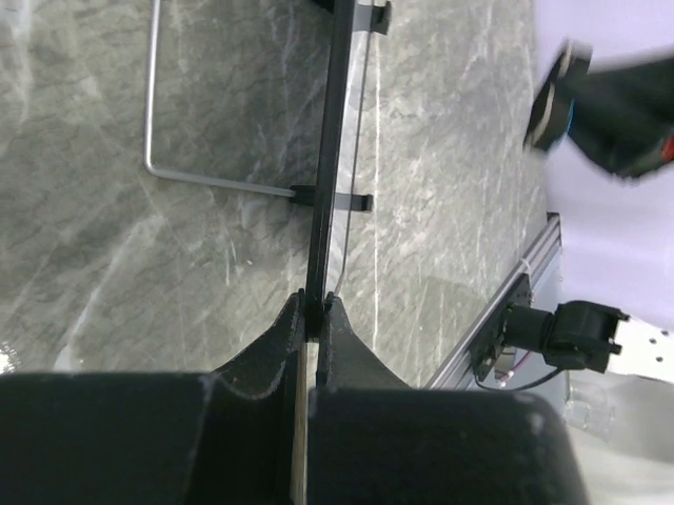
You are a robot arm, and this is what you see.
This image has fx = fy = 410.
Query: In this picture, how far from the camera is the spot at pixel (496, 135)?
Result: 54.9 cm
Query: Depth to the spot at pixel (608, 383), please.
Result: 101.2 cm
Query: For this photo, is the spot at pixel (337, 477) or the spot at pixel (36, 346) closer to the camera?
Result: the spot at pixel (337, 477)
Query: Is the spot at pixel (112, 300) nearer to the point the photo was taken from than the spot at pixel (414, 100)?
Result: yes
